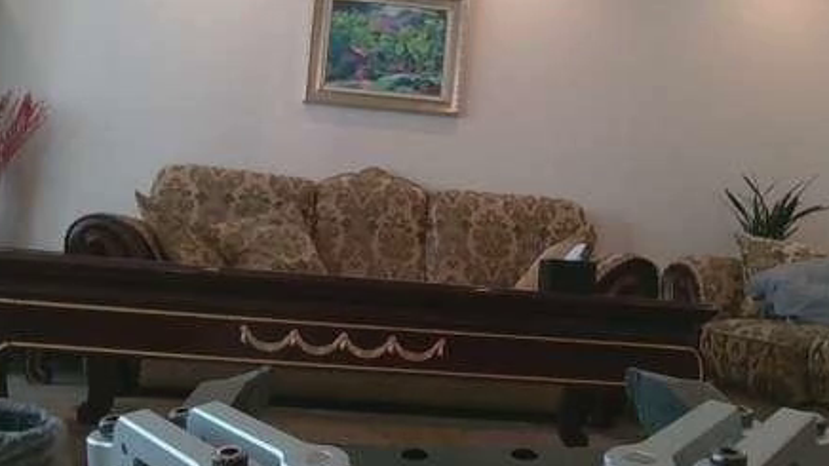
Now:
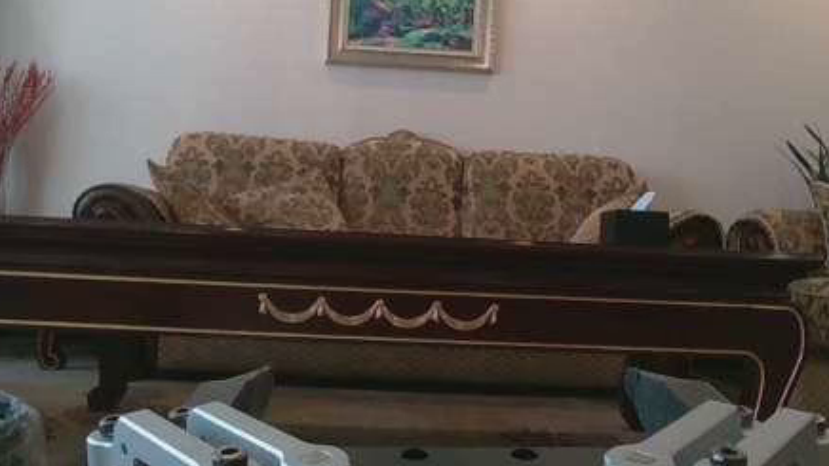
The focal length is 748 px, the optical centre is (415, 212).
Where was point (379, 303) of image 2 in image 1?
[343, 336]
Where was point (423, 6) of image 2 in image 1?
[396, 52]
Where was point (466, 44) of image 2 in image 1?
[435, 89]
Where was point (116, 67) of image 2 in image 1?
[106, 99]
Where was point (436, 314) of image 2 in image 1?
[392, 347]
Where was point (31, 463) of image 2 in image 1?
[58, 462]
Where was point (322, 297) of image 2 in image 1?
[294, 330]
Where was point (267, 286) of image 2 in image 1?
[246, 319]
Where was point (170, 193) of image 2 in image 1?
[155, 222]
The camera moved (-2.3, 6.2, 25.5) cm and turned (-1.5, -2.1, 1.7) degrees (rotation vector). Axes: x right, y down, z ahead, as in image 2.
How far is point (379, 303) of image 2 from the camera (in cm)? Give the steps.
Match in image 1: (343, 336)
Lens distortion: small
Corrected for the turn = (343, 336) rotated by (1.5, 2.1, -1.7) degrees = (374, 317)
Shift in y = 317 - 303 = 14 px
Pixels from centre = 317 - 212 = 105 px
Depth = (focal length × move down - pixels from centre × move ahead) / shift = (748 × 6.2 - 105 × 25.5) / 14 = (4637.6 - 2677.5) / 14 = 1960.1 / 14 = 140.0 cm
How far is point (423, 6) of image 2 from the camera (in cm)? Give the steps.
Match in image 1: (396, 52)
Lens distortion: small
Corrected for the turn = (396, 52) rotated by (1.5, 2.1, -1.7) degrees = (418, 32)
Shift in y = 32 - 6 = 26 px
Pixels from centre = 32 - 212 = -180 px
Depth = (focal length × move down - pixels from centre × move ahead) / shift = (748 × 6.2 - (-180) × 25.5) / 26 = (4637.6 - (-4590)) / 26 = 9227.6 / 26 = 354.9 cm
